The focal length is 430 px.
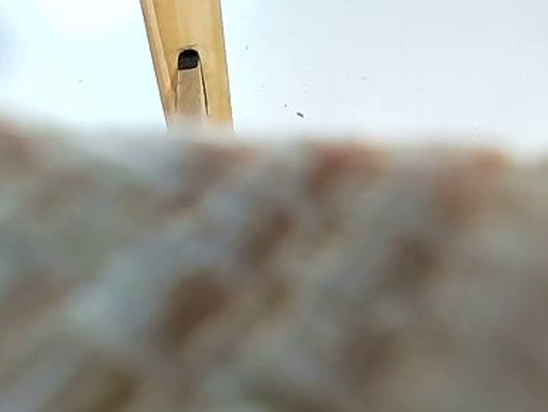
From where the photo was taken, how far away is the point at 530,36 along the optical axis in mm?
629

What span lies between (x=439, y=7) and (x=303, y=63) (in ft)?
0.913

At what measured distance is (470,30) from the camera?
607mm

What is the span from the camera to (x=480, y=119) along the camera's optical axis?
0.470 meters

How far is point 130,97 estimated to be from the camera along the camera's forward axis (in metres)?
0.389

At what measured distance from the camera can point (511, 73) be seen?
0.547 meters

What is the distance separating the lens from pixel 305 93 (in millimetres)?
445

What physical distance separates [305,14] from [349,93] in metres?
0.161

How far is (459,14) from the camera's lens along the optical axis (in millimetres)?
638

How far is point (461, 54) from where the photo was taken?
0.559 meters

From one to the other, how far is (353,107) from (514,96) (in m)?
0.201

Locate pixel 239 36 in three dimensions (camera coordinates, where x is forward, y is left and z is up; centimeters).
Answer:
(49.6, 3.9, 18.9)

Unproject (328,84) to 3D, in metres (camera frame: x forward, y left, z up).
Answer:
(0.462, -0.055, 0.124)

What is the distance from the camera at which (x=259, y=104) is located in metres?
0.418

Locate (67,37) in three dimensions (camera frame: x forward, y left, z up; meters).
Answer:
(0.433, 0.209, 0.170)
